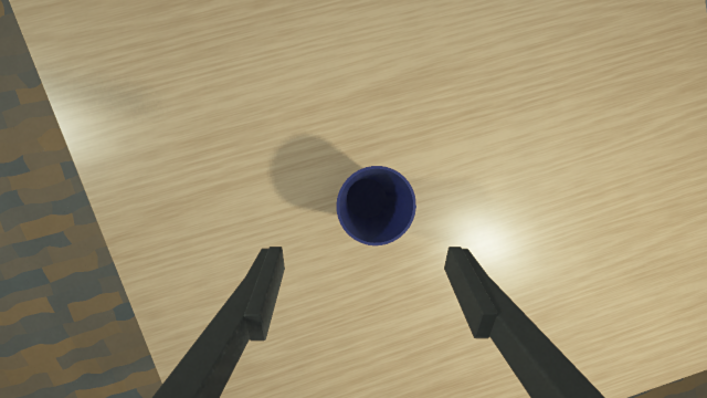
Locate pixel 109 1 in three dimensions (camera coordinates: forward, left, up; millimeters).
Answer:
(324, 270, 218)

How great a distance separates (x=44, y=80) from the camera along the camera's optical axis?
0.33 m

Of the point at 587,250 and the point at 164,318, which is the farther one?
the point at 587,250

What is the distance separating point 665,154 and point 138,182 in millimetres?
684

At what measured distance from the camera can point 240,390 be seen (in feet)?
1.25

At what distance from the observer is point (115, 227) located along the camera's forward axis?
1.144 feet

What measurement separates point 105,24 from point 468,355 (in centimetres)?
60.4

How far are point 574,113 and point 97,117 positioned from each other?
585mm

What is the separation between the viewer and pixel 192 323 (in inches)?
14.49

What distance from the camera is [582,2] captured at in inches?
14.54

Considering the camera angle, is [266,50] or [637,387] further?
[637,387]

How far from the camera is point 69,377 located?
98.4 cm

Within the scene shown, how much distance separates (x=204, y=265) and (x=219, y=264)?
1.7 cm

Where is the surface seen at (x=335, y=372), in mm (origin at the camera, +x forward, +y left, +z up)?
(391, 24, -231)

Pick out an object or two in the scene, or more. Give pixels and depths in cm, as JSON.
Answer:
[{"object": "cup", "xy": [376, 206], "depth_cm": 36.9}]

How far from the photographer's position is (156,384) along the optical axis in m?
1.01

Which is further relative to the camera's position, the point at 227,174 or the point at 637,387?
the point at 637,387

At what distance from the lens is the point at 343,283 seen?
1.245 ft
